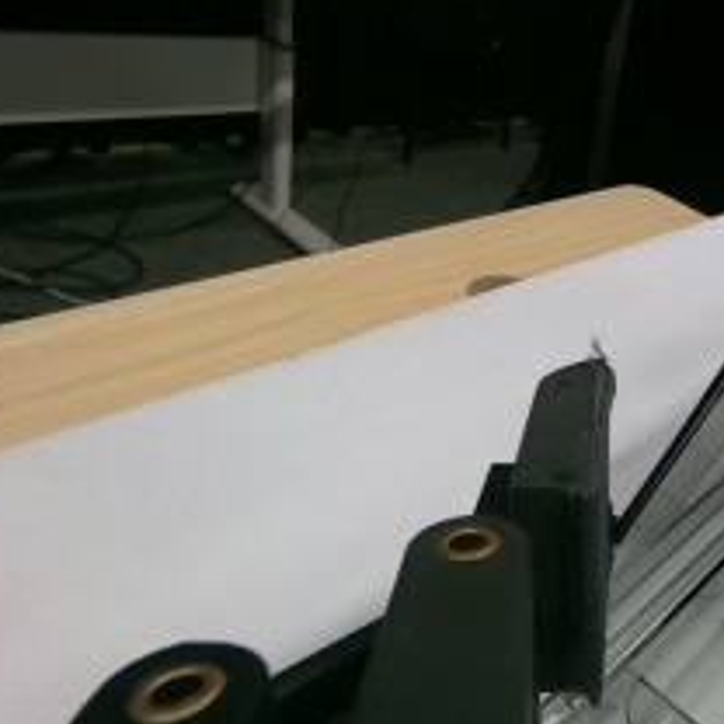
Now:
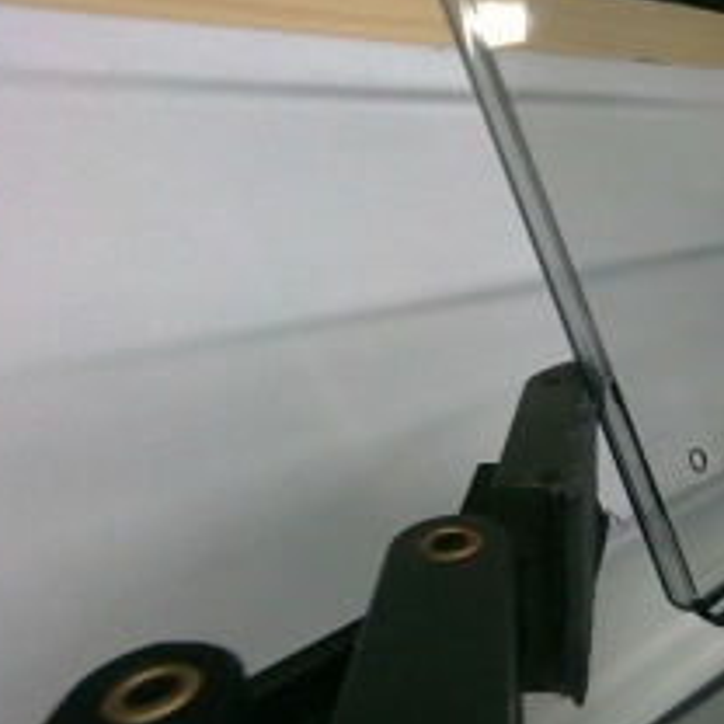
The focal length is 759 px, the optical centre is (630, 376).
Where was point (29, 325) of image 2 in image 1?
[27, 702]
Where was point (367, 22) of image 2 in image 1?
[240, 340]
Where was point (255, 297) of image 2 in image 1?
[181, 623]
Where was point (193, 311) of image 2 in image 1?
[138, 650]
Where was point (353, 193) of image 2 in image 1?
[242, 512]
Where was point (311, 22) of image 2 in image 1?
[195, 359]
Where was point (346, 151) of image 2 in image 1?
[232, 478]
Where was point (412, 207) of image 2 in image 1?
[288, 506]
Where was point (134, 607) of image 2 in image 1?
out of view
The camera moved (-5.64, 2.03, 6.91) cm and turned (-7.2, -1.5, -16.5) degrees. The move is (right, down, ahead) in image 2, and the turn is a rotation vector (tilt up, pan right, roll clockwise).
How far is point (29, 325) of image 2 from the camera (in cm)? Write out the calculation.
Same point in image 1: (27, 702)
Lens distortion: too large to triangulate
Depth by eye ≈ 12.2 cm
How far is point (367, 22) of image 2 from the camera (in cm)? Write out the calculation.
Same point in image 1: (240, 340)
Lens distortion: small
Corrected for the turn = (240, 340) rotated by (7.2, 1.5, 16.5) degrees = (296, 137)
Shift in y = 137 - 22 = 115 px
Pixels from centre = 137 - 376 = -239 px
Depth = (focal length × move down - pixels from centre × move ahead) / shift = (759 × 2.03 - (-239) × 6.91) / 115 = (1540.77 - (-1651.49)) / 115 = 3192.26 / 115 = 27.8 cm
